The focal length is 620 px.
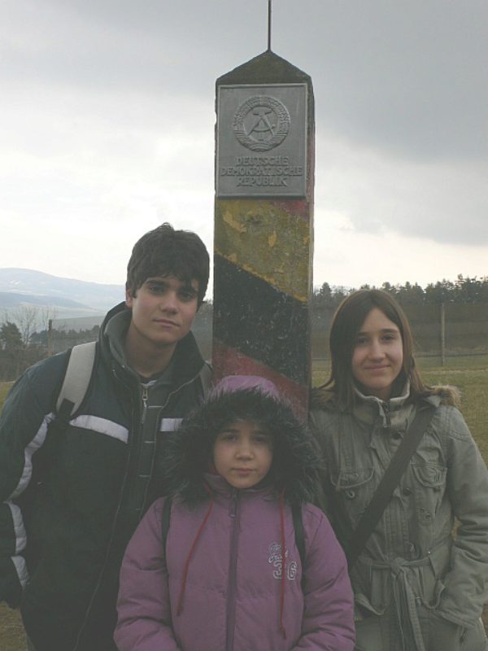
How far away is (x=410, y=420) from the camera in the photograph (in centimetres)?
225

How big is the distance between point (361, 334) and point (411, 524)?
0.70 metres

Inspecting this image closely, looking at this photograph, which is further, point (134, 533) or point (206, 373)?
point (206, 373)

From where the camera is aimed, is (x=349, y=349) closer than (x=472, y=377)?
Yes

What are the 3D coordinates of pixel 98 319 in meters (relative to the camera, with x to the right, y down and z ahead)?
(-3.87, -0.16, 16.53)

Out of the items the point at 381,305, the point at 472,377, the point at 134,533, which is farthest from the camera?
the point at 472,377

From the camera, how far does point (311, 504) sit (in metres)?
2.06

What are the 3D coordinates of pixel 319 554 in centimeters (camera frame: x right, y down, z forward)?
(23, 71, 193)

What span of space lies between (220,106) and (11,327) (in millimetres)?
21275

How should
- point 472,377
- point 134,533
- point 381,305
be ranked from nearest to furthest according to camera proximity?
point 134,533 < point 381,305 < point 472,377

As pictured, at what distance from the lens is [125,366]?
2.14 m

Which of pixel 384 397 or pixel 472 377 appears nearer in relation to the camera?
pixel 384 397

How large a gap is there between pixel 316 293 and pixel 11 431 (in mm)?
13195

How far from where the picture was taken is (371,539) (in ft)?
7.13

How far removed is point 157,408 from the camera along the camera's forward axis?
2188 mm

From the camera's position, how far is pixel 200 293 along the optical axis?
7.77 ft

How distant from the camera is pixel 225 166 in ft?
8.39

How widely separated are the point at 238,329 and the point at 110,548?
98 centimetres

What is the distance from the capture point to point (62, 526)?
2109 mm

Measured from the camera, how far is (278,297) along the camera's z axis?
8.39 feet

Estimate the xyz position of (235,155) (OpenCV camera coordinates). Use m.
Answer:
(-0.04, -0.70, 2.55)

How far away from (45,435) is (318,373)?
808 centimetres

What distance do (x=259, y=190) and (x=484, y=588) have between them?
170cm
